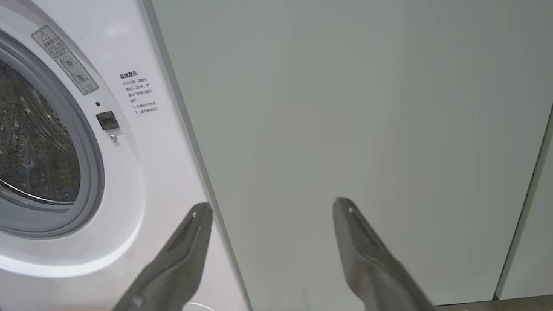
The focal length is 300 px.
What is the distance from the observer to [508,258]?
43.3 centimetres

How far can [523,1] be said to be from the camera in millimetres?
276

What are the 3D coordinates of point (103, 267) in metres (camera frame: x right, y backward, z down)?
(-0.287, -0.472, 0.186)

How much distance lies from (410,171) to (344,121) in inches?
4.29

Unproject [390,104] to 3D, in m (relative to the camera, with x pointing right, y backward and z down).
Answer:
(0.125, -0.328, -0.056)

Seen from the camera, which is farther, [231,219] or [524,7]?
[231,219]

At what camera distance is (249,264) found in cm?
45.0

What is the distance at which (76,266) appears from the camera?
49.3 centimetres

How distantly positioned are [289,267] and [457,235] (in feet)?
0.816

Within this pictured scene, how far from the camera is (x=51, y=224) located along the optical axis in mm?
461

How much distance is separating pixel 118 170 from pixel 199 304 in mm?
277

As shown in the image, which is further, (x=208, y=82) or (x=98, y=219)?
(x=98, y=219)

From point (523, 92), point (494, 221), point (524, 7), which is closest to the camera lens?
point (524, 7)

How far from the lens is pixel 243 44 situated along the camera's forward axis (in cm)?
30.2

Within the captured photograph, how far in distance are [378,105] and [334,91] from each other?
0.051 metres

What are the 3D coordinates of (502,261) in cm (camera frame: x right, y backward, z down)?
(34.5, -43.6, 16.1)

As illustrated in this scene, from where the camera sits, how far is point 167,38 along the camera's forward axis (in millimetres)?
301

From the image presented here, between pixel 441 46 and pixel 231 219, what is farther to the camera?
pixel 231 219

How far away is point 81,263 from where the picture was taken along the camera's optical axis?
1.616 ft

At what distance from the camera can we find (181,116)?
0.345 metres

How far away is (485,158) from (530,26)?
147 millimetres

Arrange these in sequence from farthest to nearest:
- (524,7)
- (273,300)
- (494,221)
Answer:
1. (273,300)
2. (494,221)
3. (524,7)

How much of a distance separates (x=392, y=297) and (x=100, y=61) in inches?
13.90
